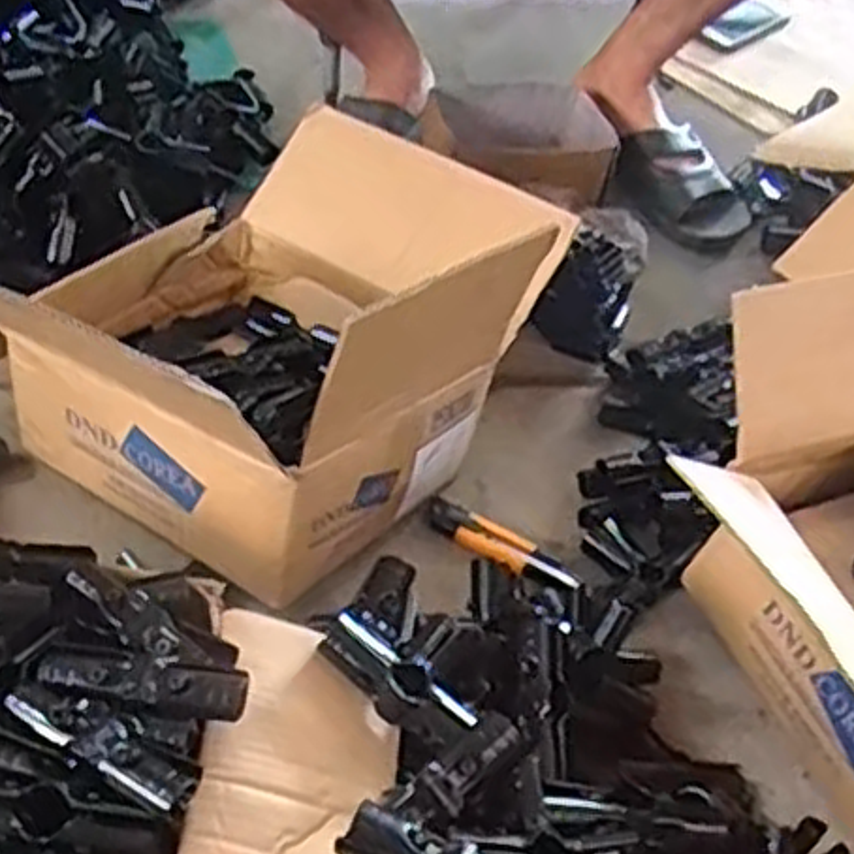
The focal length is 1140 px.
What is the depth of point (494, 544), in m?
1.018
